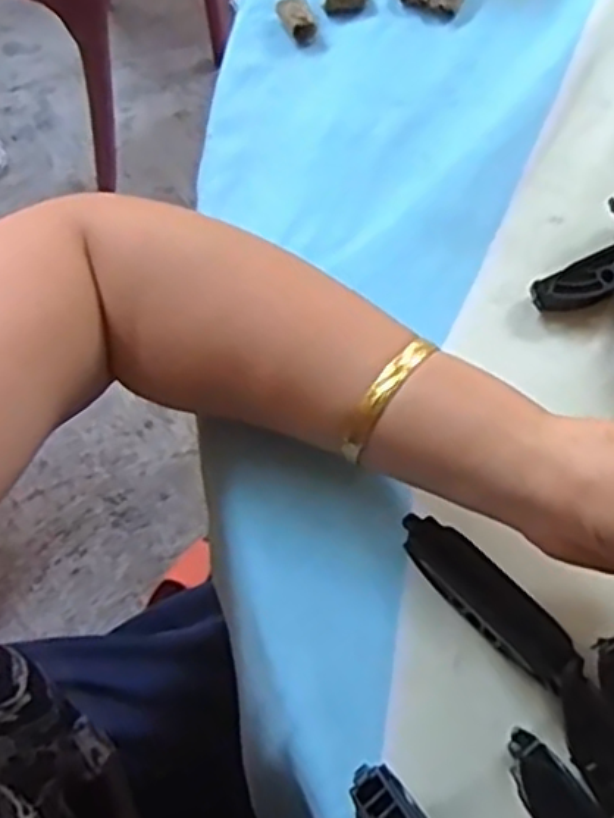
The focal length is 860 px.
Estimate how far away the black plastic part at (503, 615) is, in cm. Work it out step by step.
Opposite edges: (403, 519), (566, 670)
True span ≈ 8.3 cm
Span in the image = √((566 - 403)² + (670 - 519)²) = 222 px
Depth = focal length · true span / span in the image = 860 · 8.3 / 222 = 32.2 cm
